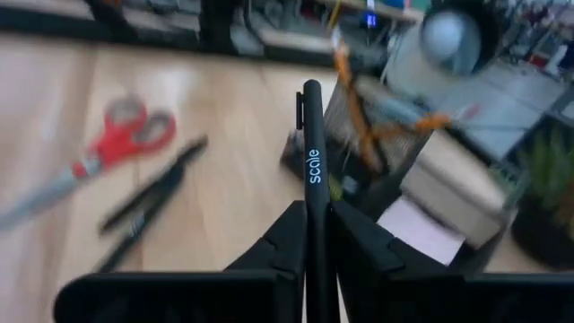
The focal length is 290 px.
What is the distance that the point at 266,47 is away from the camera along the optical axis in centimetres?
52.8

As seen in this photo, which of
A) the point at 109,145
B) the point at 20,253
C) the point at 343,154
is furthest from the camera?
the point at 343,154

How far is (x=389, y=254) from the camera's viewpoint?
0.065 m

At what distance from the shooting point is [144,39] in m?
0.437

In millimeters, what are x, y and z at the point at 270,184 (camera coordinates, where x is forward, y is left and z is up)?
(297, 19, -22)

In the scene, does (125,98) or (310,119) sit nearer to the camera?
(310,119)

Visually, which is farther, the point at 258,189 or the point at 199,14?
the point at 199,14

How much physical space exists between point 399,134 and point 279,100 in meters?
0.211

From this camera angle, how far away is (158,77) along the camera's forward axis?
0.394 meters

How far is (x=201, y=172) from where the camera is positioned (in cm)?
28.2

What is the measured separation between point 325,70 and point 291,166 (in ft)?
1.121

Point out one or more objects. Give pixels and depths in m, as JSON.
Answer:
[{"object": "black pen", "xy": [311, 152], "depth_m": 0.116}]

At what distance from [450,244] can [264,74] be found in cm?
37.4

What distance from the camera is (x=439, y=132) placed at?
510 mm

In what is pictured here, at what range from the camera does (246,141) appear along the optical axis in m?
0.340

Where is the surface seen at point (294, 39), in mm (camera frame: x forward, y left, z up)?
(646, -13, 278)

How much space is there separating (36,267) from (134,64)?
307 millimetres

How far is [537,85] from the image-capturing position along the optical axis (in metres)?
4.451
